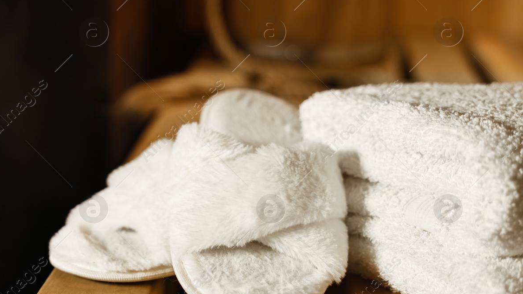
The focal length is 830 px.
Operator: Of the two, point x=2, y=18 and point x=291, y=264, which is closest to the camera? Answer in a sentence.
Robot: Point x=291, y=264 is nearer.
Operator: Of the two, point x=256, y=53 and the pair of fluffy slippers at x=220, y=215, which is closest to the camera? Answer in a sentence.
Robot: The pair of fluffy slippers at x=220, y=215 is nearer.
Operator: how far away is point x=457, y=247 from the camera in this shot
Tell me briefly.
Robot: Roughly 56.9 cm from the viewpoint.
Operator: How much is the distance from point x=256, y=53 to the pair of fluffy slippers at x=220, y=215? Tell me briefly.
Robot: Around 50.8 cm.
